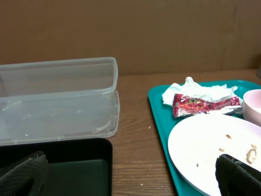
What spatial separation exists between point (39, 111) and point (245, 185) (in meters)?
0.324

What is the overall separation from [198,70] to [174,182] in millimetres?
454

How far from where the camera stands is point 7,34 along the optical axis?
1.780ft

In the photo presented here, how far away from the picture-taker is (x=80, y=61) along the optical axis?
0.441 meters

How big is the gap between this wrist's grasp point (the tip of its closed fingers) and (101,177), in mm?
205

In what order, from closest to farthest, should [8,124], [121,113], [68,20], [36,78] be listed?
[8,124] < [121,113] < [36,78] < [68,20]

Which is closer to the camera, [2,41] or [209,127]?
[209,127]

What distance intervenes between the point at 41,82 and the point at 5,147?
0.223 meters

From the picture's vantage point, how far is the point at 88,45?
561 mm

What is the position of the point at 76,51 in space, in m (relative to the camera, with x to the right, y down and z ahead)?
(-0.173, -0.150, 0.572)

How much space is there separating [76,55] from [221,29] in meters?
0.463

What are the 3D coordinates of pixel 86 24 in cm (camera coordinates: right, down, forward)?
(-13.3, -21.9, 52.9)

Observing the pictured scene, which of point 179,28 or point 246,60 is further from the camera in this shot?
point 246,60

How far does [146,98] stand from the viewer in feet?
1.557

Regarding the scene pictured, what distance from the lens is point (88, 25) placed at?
0.531m

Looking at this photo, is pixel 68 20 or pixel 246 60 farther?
pixel 246 60

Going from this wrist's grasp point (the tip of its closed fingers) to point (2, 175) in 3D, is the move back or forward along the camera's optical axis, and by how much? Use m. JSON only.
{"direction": "back", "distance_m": 0.030}

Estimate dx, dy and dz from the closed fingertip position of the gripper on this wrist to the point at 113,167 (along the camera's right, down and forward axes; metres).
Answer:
(-0.029, 0.081, 0.194)

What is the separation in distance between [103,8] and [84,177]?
444 mm

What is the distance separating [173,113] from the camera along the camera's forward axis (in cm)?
38.2

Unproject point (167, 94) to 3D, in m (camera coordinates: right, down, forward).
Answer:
(0.093, -0.007, 0.442)

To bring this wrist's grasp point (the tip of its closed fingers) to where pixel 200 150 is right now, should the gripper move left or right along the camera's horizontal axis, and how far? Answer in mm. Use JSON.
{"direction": "right", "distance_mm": 120}

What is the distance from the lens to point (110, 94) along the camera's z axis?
1.001 feet

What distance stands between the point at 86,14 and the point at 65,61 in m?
0.170

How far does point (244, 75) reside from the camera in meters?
0.567

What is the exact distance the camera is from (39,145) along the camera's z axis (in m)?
0.285

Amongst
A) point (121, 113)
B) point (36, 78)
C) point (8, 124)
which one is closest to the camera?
point (8, 124)
